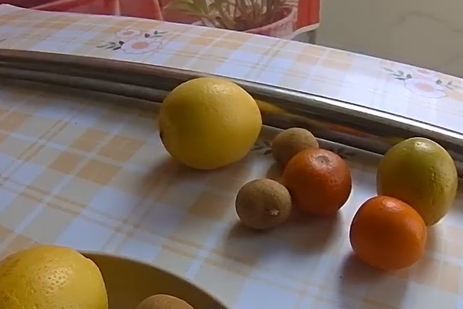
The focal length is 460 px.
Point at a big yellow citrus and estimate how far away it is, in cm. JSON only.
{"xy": [209, 122], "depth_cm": 25.0}
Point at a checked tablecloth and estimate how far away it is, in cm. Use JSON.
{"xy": [2, 152], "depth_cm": 32.0}
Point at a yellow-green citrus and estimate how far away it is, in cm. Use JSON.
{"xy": [417, 180], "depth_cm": 20.8}
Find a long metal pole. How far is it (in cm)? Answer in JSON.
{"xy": [64, 71], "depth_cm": 36.0}
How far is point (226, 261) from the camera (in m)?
0.23
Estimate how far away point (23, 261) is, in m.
0.17
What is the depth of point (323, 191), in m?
0.23
